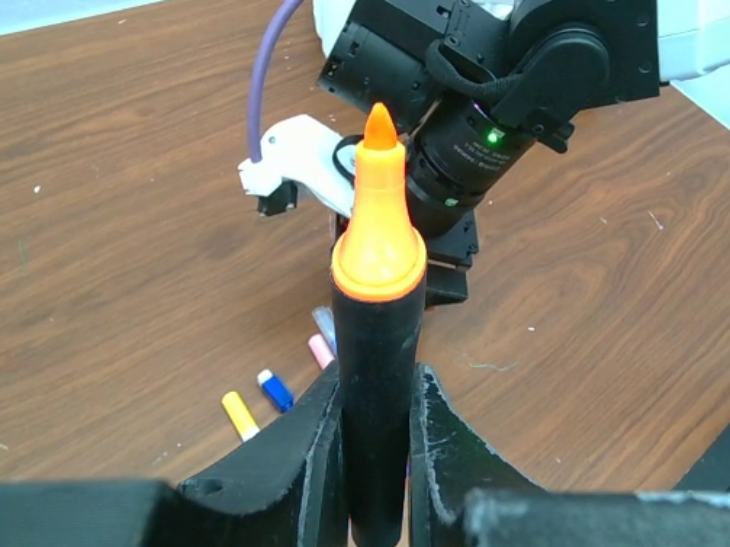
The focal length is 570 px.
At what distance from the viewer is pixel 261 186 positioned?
1.135ft

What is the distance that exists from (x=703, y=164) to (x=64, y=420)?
679 mm

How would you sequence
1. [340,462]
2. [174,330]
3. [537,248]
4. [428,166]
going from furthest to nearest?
[537,248]
[174,330]
[428,166]
[340,462]

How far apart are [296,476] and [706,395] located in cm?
49.2

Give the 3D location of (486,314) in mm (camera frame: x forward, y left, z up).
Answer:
(474, -104, -35)

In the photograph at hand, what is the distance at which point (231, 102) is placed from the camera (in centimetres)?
57.5

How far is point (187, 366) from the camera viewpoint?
41.6 centimetres

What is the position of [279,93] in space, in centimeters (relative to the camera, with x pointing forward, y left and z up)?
(59.2, 8.7, 18.5)

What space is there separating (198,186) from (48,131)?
14.3 cm

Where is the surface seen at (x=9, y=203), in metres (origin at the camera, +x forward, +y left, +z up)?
(0.475, 0.284, 0.056)

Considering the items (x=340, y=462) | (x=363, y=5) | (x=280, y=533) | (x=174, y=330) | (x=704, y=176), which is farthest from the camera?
(x=704, y=176)

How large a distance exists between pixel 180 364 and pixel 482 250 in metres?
0.272

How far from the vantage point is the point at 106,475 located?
1.210 ft

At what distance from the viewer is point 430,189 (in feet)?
1.083

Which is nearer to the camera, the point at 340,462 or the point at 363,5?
the point at 340,462

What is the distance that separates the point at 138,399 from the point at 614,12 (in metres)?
0.366

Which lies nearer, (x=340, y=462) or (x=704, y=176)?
(x=340, y=462)

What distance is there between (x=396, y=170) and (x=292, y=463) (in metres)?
0.046

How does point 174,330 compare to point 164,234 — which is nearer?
point 174,330

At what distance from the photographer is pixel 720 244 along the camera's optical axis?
560 millimetres

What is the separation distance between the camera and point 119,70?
0.580m

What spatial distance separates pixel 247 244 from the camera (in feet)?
1.583

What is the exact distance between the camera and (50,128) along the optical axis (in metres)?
0.525
